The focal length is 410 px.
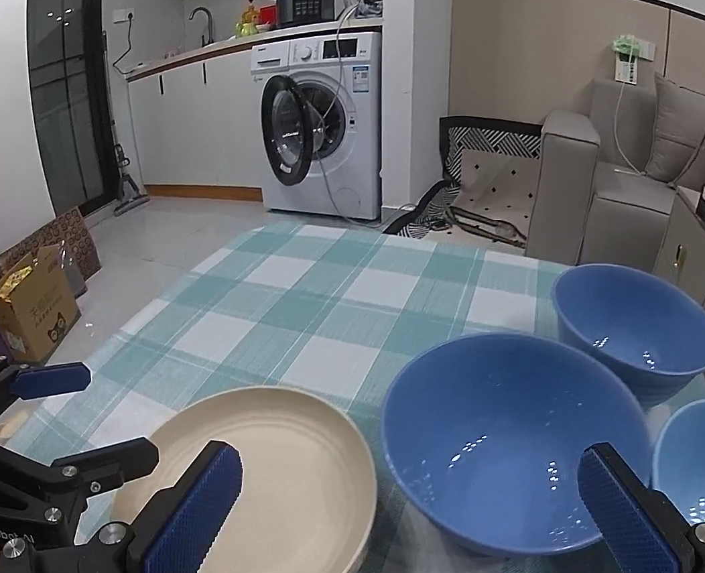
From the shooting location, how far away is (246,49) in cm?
171.8

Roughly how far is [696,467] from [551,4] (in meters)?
1.999

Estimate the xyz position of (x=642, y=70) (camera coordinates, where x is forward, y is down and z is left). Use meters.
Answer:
(1.323, -1.041, -1.242)

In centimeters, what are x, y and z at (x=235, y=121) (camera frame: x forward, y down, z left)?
(196.7, -86.2, 62.6)

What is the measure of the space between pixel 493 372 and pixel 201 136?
90.29 inches

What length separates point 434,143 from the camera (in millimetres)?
1842

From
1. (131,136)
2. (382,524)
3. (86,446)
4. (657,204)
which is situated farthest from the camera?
(131,136)

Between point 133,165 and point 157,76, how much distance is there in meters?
0.659

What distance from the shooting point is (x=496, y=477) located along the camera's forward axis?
10.03 inches

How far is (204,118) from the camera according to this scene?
2.051 m

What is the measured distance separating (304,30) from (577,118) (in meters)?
1.202

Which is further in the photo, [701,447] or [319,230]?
[319,230]

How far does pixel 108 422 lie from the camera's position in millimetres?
340

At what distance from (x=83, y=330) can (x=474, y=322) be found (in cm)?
143.0

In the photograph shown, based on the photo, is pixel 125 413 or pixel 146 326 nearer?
pixel 125 413

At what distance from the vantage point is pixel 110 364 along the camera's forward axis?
41.7 cm

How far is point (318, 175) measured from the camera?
5.863ft

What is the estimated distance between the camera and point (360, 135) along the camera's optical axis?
1619 millimetres

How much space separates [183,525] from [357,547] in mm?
159

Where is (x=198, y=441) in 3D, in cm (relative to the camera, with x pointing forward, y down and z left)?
(30.3, 12.2, 13.0)

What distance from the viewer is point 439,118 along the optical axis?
1.837 metres

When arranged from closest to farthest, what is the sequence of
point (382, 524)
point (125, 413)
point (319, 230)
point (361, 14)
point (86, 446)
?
point (382, 524) < point (86, 446) < point (125, 413) < point (319, 230) < point (361, 14)

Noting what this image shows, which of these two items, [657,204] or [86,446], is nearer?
[86,446]
